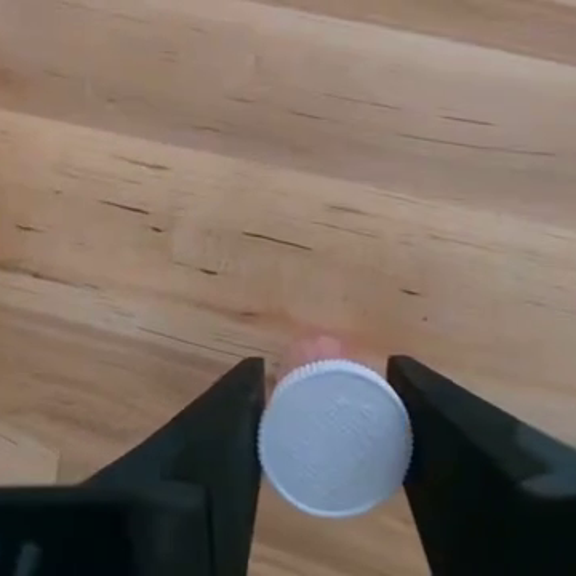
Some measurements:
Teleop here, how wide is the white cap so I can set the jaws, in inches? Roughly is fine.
1 inch
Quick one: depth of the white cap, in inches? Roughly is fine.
3 inches
